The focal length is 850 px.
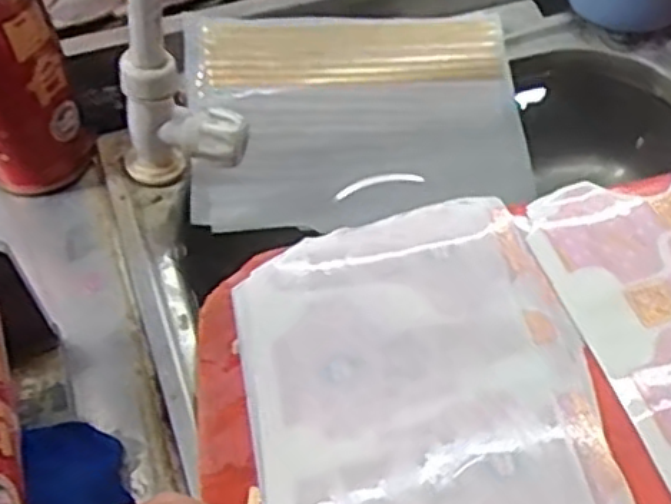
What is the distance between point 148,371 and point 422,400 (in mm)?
169

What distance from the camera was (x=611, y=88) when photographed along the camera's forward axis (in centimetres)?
74.3

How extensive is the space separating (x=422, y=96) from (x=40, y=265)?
12.71 inches

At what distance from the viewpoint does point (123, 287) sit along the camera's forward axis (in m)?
0.564

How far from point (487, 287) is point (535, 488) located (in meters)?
0.145

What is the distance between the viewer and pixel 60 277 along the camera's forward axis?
0.568 meters

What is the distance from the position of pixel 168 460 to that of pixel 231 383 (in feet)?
0.182

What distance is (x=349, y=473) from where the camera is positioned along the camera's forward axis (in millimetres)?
454

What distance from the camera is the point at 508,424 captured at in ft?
1.530

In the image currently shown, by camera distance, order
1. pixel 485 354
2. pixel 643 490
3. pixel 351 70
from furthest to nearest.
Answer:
pixel 351 70 → pixel 485 354 → pixel 643 490

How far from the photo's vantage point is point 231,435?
47.8 centimetres

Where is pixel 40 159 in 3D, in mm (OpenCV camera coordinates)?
(-196, -61, 595)

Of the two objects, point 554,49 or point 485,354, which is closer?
point 485,354

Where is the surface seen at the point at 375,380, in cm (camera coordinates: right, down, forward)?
(2.3, 7.4, 48.6)

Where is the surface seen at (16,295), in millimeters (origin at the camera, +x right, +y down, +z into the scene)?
(-175, 25, 488)

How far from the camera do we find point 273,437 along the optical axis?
1.543ft

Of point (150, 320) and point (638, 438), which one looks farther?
point (150, 320)

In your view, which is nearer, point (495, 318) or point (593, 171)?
point (495, 318)

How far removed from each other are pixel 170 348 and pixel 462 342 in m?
0.180

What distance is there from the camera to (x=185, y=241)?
1.981 ft

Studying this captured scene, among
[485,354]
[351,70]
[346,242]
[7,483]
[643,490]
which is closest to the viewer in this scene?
[7,483]

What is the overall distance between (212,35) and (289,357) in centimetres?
28.9

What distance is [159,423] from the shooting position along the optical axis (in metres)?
0.497
